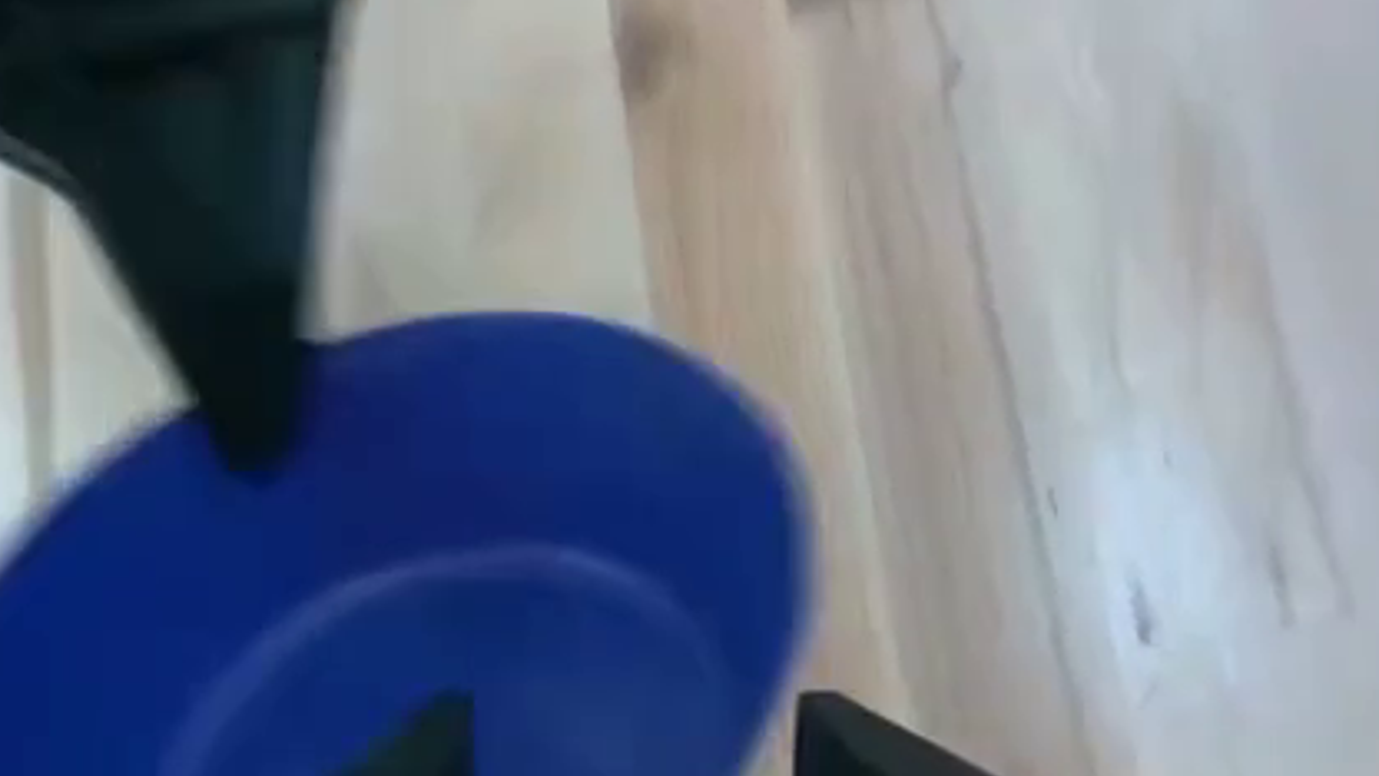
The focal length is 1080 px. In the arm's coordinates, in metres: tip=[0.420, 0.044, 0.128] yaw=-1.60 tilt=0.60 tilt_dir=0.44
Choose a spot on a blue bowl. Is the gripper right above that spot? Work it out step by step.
Blue bowl: at (515, 538)
Spot straight below the gripper: (763, 727)
Error right in the picture: about -0.030 m
Error up in the picture: about 0.029 m
Picture right, in the arm's axes = (cos(yaw), sin(yaw)) = (cos(-1.60), sin(-1.60)) = (-0.029, -1.000)
Picture up, in the arm's axes = (-sin(yaw), cos(yaw)) = (1.000, -0.029)
Move = error right * picture right + error up * picture up = -0.030 * (-0.029, -1.000) + 0.029 * (1.000, -0.029) = (0.030, 0.029) m
New position = tip + move = (0.420, 0.044) + (0.030, 0.029) = (0.450, 0.073) m
Length of the move = sqrt(0.030^2 + 0.029^2) = 0.042 m
Lined up (within 0.02 m)? 0.042 >= 0.02, so no
